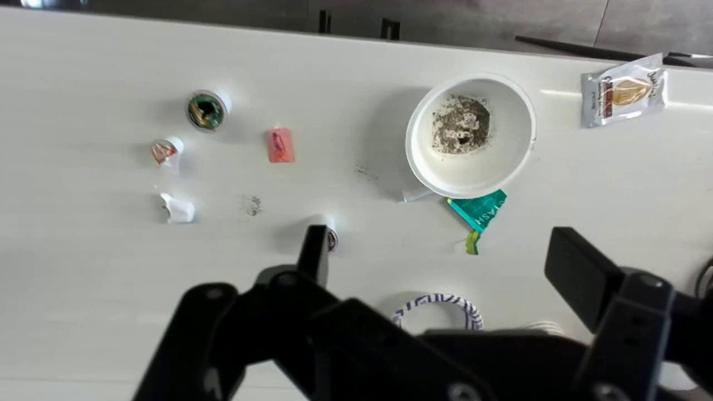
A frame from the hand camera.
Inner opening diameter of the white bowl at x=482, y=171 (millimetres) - 140 millimetres
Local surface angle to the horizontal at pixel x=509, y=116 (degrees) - 65°
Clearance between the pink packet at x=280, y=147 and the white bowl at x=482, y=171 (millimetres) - 146 millimetres
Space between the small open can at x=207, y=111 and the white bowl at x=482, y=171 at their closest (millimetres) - 207 millimetres
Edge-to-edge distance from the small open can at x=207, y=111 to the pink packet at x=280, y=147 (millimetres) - 50 millimetres
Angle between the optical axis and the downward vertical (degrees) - 26°
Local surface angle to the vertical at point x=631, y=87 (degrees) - 87°
